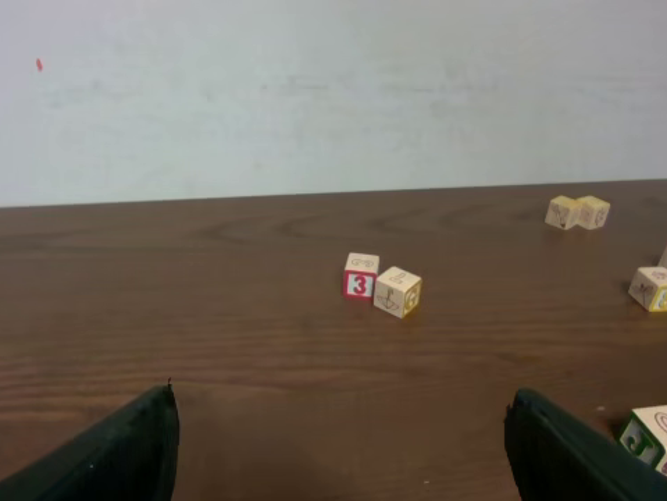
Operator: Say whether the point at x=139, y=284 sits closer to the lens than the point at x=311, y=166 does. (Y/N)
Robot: Y
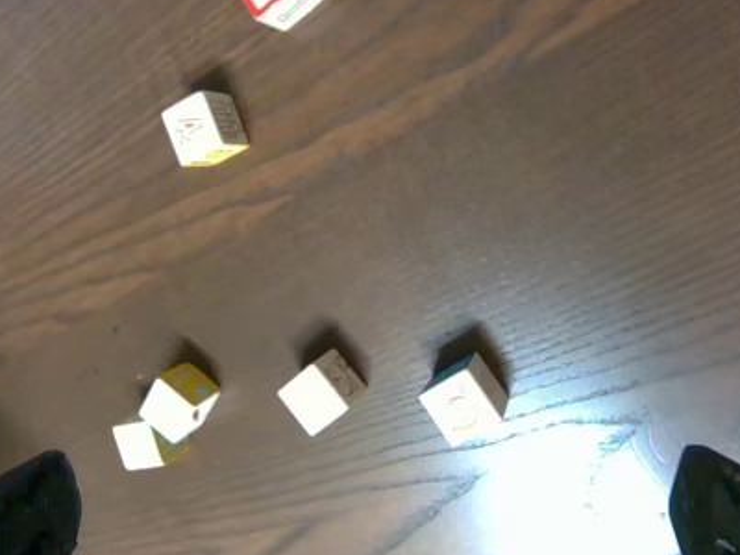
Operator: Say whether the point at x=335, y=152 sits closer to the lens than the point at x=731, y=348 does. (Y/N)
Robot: N
